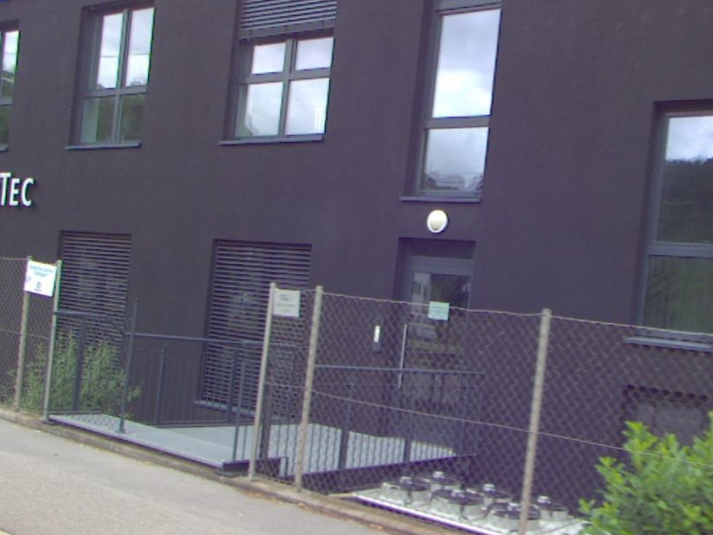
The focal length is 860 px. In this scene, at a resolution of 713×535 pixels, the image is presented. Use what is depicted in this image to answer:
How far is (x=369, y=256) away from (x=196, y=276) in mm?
3390

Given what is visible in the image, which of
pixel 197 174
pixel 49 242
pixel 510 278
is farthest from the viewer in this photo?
pixel 49 242

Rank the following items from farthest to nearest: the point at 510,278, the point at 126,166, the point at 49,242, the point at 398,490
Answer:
the point at 49,242 > the point at 126,166 > the point at 510,278 > the point at 398,490

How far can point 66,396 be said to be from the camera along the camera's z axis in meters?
11.1

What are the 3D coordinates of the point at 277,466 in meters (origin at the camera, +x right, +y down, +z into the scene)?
(-0.69, 1.67, 7.48)

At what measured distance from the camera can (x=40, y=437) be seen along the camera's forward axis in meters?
8.50

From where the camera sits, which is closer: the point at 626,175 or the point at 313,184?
the point at 626,175

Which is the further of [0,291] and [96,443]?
[0,291]

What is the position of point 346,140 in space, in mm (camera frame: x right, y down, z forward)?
(-115, -1641, 11964)

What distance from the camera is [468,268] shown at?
10.7 metres

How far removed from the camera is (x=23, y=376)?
9.29 metres

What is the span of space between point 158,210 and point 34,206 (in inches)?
140

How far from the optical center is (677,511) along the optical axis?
5.07 metres

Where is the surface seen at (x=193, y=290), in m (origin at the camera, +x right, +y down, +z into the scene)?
(-2.48, 0.36, 13.54)

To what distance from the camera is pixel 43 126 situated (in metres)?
16.5

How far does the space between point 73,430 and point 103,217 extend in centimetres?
733

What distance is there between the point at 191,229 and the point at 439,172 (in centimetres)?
409

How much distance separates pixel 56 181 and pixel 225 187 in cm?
451

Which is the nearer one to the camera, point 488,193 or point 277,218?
point 488,193

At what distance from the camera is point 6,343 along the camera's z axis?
9352 mm

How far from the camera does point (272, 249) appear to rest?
12917 millimetres

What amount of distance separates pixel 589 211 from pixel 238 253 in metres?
5.69

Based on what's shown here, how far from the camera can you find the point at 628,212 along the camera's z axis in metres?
9.27
